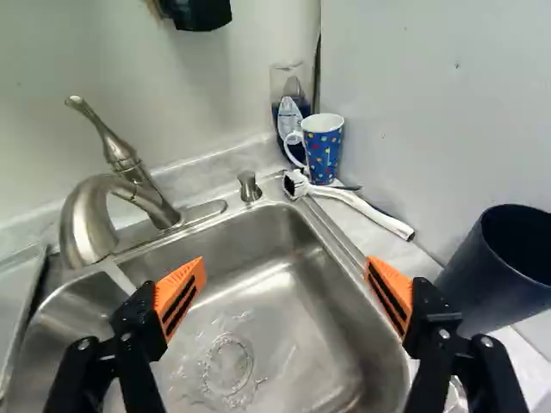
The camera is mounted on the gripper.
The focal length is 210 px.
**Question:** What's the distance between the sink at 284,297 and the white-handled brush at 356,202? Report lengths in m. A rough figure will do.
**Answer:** Around 0.30 m, point to point.

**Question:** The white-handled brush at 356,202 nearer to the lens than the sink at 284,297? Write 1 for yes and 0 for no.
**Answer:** 1

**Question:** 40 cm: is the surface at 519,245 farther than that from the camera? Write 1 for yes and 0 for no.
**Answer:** 0

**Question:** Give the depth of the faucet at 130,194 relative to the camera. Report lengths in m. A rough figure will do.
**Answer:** Roughly 0.31 m from the viewpoint.

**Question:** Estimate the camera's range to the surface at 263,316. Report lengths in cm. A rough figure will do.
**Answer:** It's 51 cm away.

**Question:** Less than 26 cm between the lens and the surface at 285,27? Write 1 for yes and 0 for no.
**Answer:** 0

